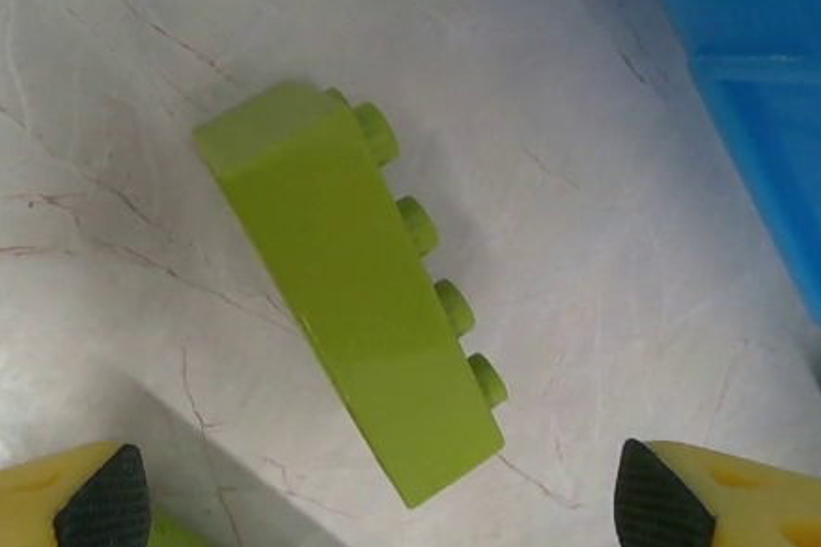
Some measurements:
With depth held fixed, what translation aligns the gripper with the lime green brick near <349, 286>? 0.4 cm to the left / 1.8 cm up
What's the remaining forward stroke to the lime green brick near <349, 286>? 1.8 cm
